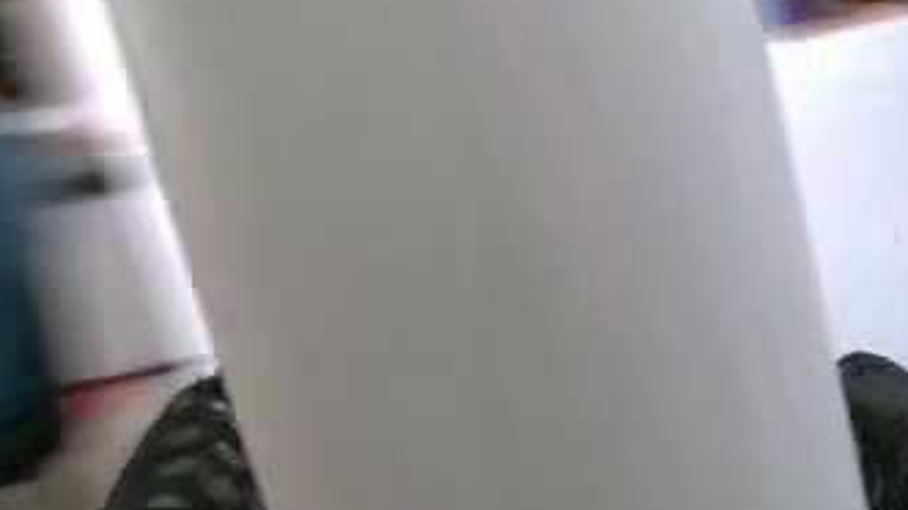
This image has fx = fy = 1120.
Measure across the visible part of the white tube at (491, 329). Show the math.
Physical size ~ 3.3 cm
Endpoints: (231, 384), (811, 262)
Size in the image = sqrt((811 - 231)**2 + (384 - 262)**2) = 593 px
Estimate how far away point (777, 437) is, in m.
0.059
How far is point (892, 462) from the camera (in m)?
0.076
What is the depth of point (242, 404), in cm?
6.3
